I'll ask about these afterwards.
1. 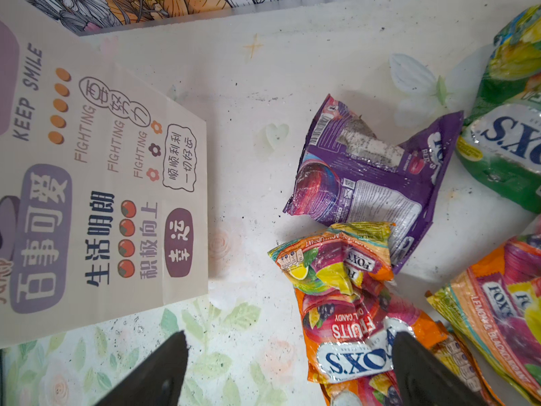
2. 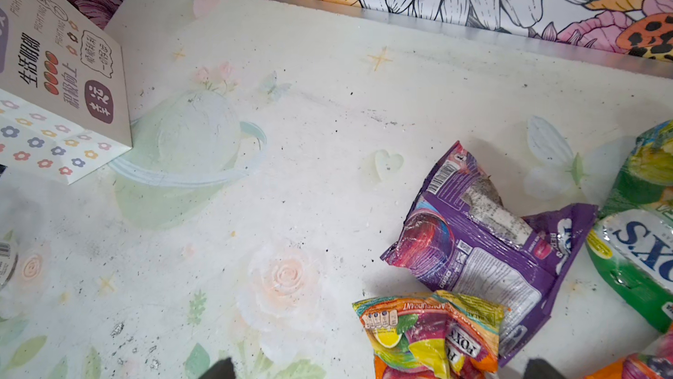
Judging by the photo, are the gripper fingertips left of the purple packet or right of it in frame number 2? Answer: Left.
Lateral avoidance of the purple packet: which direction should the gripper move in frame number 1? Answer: Left.
